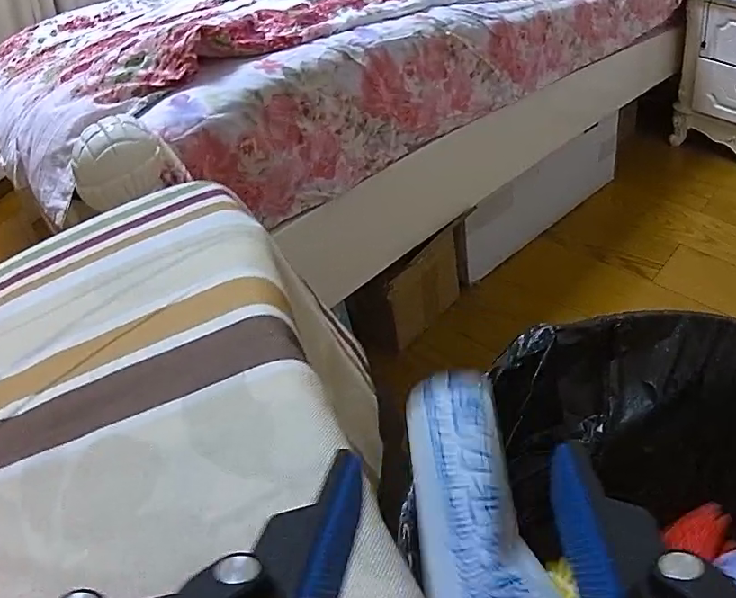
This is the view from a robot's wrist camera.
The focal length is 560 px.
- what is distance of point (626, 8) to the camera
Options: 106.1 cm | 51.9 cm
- 106.1 cm
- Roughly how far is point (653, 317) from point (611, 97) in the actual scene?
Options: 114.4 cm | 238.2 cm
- 114.4 cm
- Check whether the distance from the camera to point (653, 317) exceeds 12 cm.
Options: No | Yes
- Yes
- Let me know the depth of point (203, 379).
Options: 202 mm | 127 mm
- 202 mm
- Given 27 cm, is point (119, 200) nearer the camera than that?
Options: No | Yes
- No
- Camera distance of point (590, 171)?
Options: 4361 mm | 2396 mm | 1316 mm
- 1316 mm
